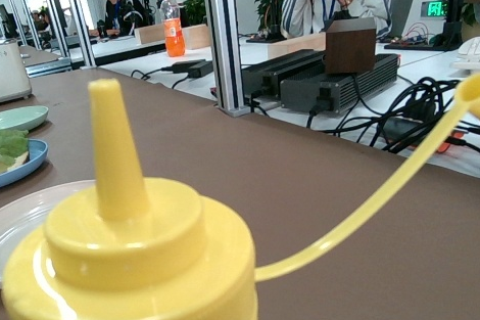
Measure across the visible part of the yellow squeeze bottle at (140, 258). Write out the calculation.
Real size ≈ 5.5 cm
Opposite edges: (10, 258), (253, 258)
Size in the image = 253 − 10 = 243 px
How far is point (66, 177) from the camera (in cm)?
59.7
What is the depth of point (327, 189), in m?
0.443
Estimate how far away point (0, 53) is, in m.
1.209
